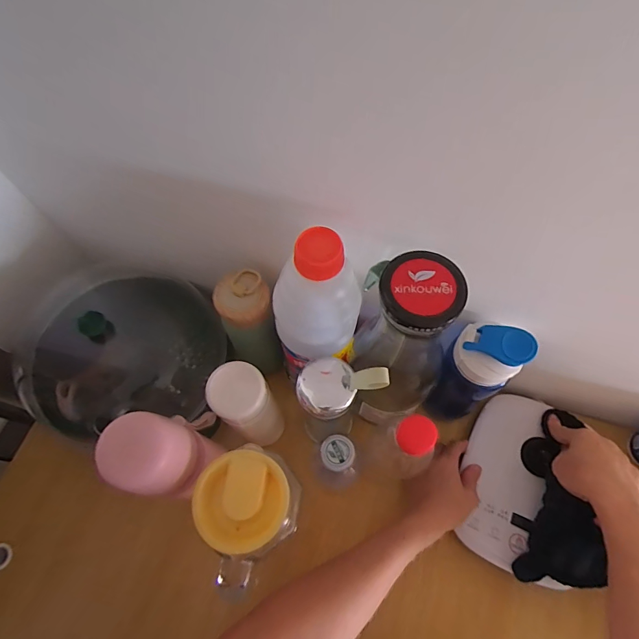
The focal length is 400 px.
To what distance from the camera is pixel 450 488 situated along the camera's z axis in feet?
1.396

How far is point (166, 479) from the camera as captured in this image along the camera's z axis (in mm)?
296

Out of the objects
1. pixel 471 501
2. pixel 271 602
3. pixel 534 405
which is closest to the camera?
pixel 271 602

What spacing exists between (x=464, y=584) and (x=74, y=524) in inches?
19.62

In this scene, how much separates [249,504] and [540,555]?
13.45 inches

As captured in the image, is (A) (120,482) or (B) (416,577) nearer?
(A) (120,482)

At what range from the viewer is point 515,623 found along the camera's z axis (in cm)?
42.8

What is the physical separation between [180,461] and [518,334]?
312 millimetres

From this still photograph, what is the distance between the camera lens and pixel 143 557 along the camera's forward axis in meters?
0.475

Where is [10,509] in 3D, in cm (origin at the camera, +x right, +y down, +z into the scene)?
(-39.8, 24.6, 50.7)

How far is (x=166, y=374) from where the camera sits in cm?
44.7

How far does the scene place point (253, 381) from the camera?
15.03 inches

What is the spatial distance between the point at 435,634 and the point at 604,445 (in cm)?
28.7

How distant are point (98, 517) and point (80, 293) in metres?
0.294

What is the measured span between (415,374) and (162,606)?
40.0 centimetres

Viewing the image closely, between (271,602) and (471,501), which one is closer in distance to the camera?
(271,602)

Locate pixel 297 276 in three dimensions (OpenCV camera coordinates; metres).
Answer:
(-0.018, -0.035, 0.336)

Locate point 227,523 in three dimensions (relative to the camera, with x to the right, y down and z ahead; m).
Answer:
(-0.073, 0.163, 0.306)

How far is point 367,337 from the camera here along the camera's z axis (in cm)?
39.3

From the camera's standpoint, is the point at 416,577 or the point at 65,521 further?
the point at 65,521

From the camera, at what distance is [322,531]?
47.4 centimetres

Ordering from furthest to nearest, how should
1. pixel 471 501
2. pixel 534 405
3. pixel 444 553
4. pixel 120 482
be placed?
pixel 534 405 > pixel 444 553 > pixel 471 501 > pixel 120 482

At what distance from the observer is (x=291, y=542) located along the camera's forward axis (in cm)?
46.8
